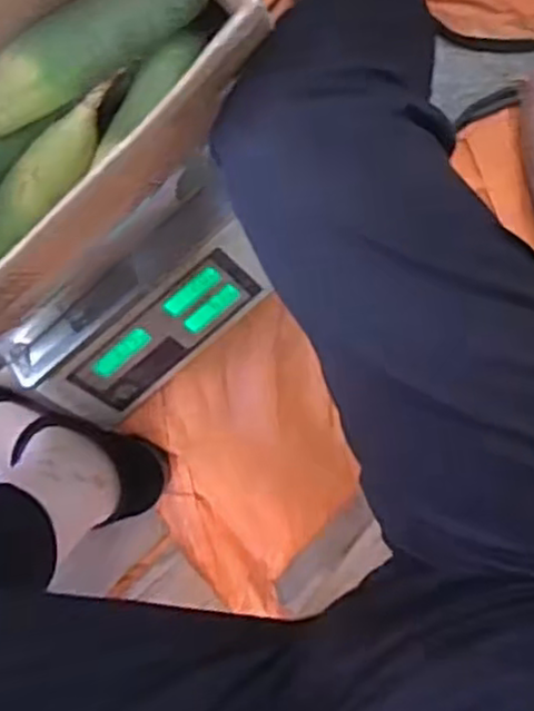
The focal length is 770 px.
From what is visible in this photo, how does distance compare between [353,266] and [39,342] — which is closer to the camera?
[353,266]

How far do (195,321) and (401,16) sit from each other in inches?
13.08

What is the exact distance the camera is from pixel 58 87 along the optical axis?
19.30 inches

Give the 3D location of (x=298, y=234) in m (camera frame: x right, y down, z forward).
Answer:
(0.015, -0.058, 0.357)

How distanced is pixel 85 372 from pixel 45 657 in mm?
268

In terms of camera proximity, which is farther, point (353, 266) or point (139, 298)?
point (139, 298)

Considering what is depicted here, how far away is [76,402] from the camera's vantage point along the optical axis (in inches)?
28.33

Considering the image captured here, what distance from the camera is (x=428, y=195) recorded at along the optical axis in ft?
1.16

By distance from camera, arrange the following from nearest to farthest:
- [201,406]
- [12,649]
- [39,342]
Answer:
[12,649] → [39,342] → [201,406]

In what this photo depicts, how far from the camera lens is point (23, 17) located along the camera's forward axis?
1.621ft

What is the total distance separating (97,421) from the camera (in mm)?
743

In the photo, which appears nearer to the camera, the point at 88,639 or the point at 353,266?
the point at 353,266

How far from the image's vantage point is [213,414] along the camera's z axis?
76.5cm

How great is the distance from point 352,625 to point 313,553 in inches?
12.87

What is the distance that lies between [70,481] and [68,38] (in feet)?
1.16

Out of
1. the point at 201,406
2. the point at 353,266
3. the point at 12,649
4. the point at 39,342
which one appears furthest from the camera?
the point at 201,406

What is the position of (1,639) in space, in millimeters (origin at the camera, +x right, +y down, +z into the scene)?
(-154, 156, 494)

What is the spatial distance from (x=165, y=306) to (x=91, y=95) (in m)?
0.23

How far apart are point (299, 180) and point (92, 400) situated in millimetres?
438

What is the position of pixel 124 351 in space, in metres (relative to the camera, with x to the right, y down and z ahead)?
(-0.131, -0.009, 0.716)

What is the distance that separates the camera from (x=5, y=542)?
1.927ft

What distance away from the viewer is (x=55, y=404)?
71.2 cm

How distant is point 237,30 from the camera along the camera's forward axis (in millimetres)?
355
